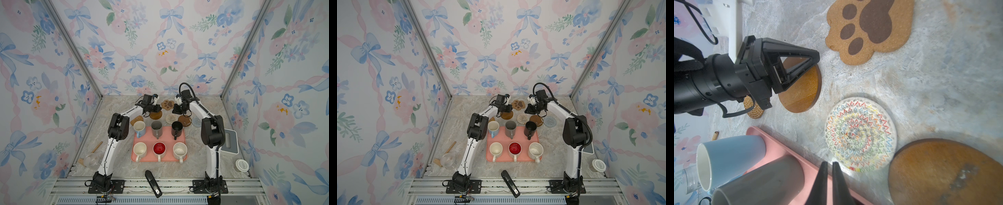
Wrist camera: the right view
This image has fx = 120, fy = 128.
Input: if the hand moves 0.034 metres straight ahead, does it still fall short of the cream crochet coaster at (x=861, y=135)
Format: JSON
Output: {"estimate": true}
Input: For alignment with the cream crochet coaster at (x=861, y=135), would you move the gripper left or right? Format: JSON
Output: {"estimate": "right"}
